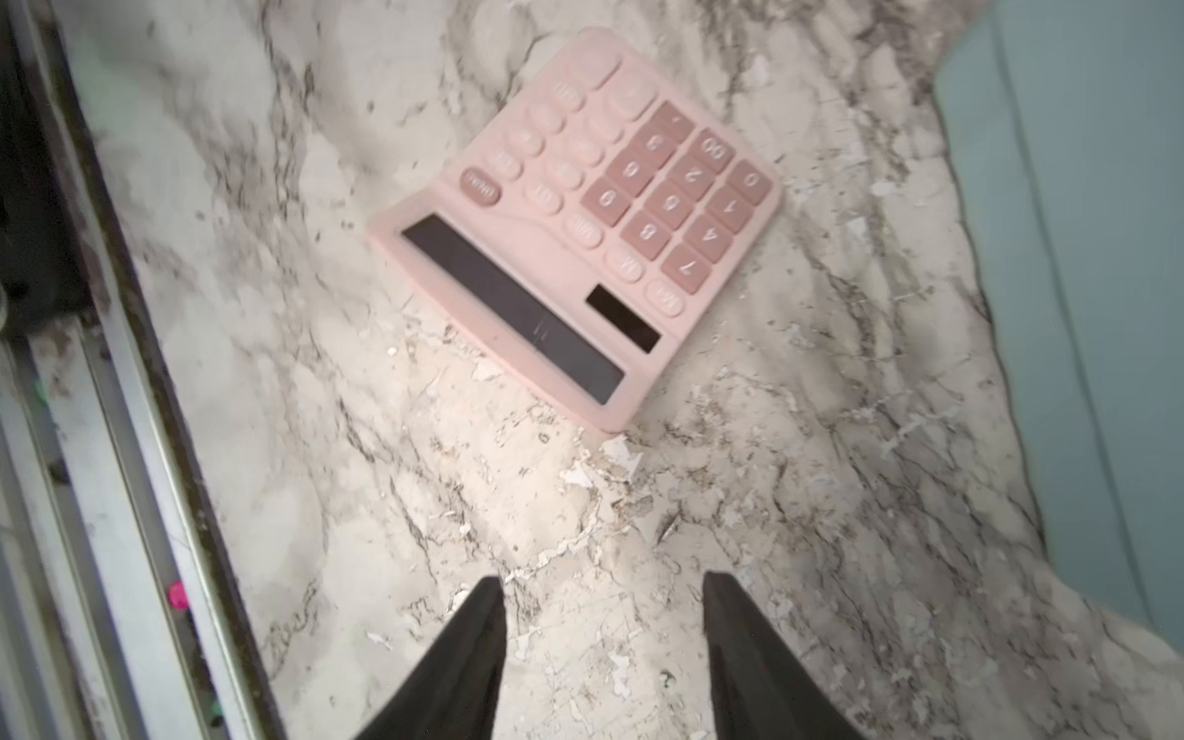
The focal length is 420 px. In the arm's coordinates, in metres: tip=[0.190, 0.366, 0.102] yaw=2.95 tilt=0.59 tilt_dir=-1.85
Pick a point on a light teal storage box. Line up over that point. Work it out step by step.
Light teal storage box: pixel (1062, 75)
Spot straight below the gripper: (583, 516)
Error right in the picture ≈ 0.184 m
Error up in the picture ≈ 0.165 m
Picture right, in the arm's axes = (cos(yaw), sin(yaw)) = (cos(2.95), sin(2.95)) = (-0.982, 0.190)
Picture up, in the arm's axes = (-sin(yaw), cos(yaw)) = (-0.190, -0.982)
Move = error right × picture right + error up × picture up = 0.184 × (-0.982, 0.190) + 0.165 × (-0.190, -0.982) = (-0.212, -0.127) m
New position = tip + move = (0.190, 0.366) + (-0.212, -0.127) = (-0.022, 0.239) m
Length of the move = √((-0.212)² + (-0.127)²) = 0.247 m
Lined up before the move (within 0.02 m)? 0.247 ≥ 0.02, so no
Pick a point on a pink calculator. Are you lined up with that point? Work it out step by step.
Pink calculator: pixel (577, 237)
Spot straight below the gripper: (583, 516)
Error right in the picture ≈ -0.005 m
Error up in the picture ≈ 0.109 m
Picture right, in the arm's axes = (cos(yaw), sin(yaw)) = (cos(2.95), sin(2.95)) = (-0.982, 0.190)
Picture up, in the arm's axes = (-sin(yaw), cos(yaw)) = (-0.190, -0.982)
Move = error right × picture right + error up × picture up = -0.005 × (-0.982, 0.190) + 0.109 × (-0.190, -0.982) = (-0.016, -0.108) m
New position = tip + move = (0.190, 0.366) + (-0.016, -0.108) = (0.174, 0.258) m
Length of the move = √((-0.016)² + (-0.108)²) = 0.109 m
Lined up (within 0.02 m)? 0.109 ≥ 0.02, so no
